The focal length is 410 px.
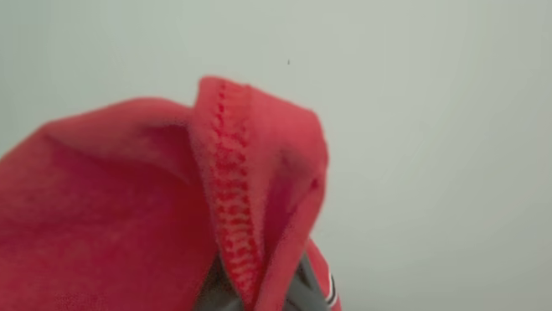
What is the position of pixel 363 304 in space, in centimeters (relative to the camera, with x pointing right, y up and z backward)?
(15.9, -27.4, -72.7)

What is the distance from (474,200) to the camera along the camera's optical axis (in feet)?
2.174

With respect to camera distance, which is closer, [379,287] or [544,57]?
[544,57]

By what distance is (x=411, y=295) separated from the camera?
71.4 cm

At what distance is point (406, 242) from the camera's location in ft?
2.262

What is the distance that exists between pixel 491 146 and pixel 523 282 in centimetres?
25.8

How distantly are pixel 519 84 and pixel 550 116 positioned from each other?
7.2 cm

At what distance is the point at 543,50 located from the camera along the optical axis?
604 mm

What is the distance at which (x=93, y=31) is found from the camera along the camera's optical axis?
0.650 m

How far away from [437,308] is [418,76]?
410 mm

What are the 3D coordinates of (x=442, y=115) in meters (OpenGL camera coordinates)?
(0.254, 0.060, -0.636)

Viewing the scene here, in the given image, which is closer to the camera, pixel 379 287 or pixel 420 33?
pixel 420 33

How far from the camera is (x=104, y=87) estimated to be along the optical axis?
66.9 cm

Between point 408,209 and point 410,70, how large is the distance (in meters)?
0.221

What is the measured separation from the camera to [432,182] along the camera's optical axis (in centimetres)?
66.1

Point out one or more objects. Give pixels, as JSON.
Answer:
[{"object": "clothing", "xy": [67, 298]}]

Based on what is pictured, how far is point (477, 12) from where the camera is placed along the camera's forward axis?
1.967 ft
